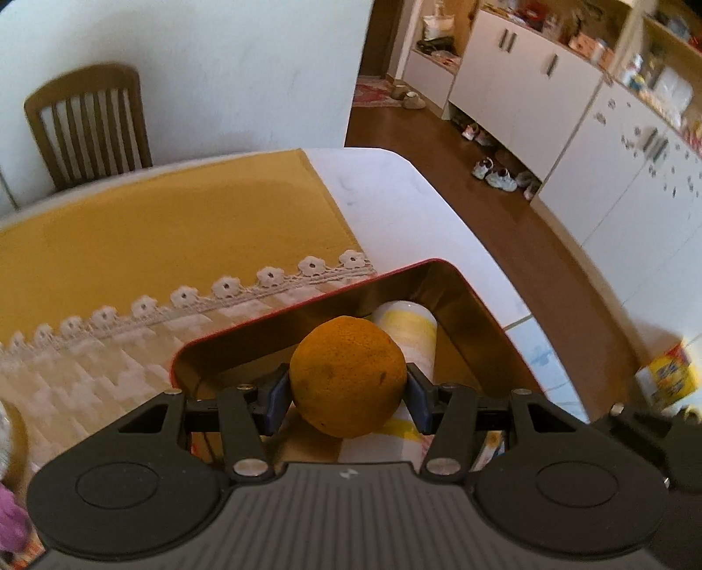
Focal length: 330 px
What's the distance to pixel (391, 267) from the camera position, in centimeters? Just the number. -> 28.4
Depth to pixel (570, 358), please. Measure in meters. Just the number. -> 1.156
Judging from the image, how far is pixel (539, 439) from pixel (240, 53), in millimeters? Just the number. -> 1048
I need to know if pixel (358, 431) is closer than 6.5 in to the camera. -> Yes
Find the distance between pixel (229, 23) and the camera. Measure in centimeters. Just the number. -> 63.4
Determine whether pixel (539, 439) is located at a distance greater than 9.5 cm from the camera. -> No
